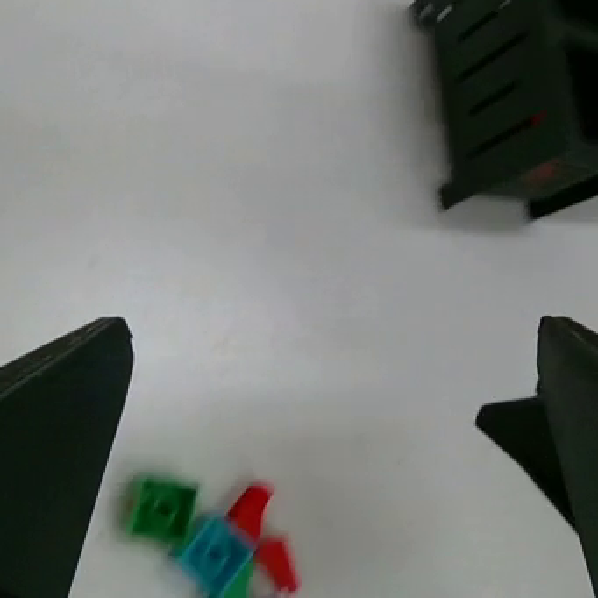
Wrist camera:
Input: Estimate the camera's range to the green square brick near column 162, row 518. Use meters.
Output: 0.35
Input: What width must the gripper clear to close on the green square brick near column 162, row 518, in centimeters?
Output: 3
